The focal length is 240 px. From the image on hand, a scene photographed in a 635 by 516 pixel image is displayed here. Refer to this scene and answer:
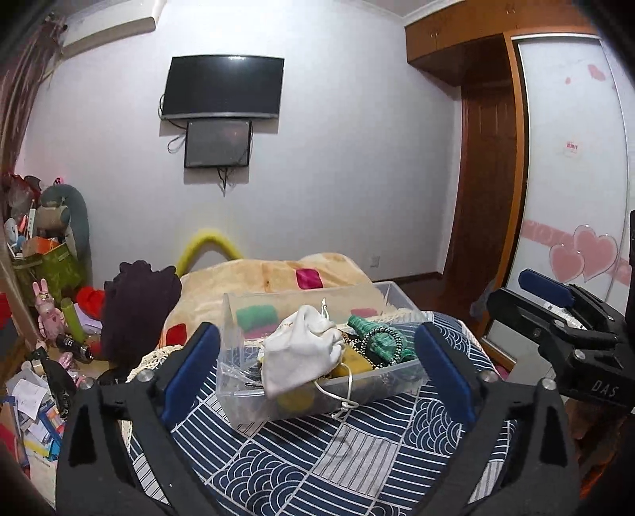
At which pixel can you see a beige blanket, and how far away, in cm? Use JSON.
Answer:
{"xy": [278, 278], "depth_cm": 80.9}

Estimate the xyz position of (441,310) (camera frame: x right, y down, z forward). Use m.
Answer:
(1.058, 0.461, 1.873)

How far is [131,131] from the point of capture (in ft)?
3.389

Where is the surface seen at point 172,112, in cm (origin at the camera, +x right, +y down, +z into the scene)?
(-85.7, -85.1, 106.2)

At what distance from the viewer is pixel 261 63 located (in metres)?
1.143

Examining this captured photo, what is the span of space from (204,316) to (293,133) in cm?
130.4

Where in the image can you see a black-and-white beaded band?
(374, 332)

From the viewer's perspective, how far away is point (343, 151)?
5.290 feet

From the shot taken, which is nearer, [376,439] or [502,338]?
[376,439]

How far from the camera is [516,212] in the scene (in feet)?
3.231

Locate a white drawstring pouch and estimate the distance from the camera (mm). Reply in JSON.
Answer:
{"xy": [302, 353], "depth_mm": 193}

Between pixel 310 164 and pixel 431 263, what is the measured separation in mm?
1623

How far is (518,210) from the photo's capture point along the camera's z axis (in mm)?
976

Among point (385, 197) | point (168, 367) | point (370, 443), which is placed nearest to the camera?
point (168, 367)

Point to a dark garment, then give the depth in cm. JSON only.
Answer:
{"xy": [139, 301], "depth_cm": 59.2}

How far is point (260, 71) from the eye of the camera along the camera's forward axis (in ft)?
3.816

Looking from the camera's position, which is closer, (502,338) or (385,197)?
(502,338)

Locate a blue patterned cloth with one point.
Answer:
(337, 468)

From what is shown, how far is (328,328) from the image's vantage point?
24.5cm

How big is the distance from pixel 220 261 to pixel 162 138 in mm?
902

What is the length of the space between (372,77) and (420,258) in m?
1.711

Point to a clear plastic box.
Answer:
(381,381)

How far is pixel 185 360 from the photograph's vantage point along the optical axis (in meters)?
0.081
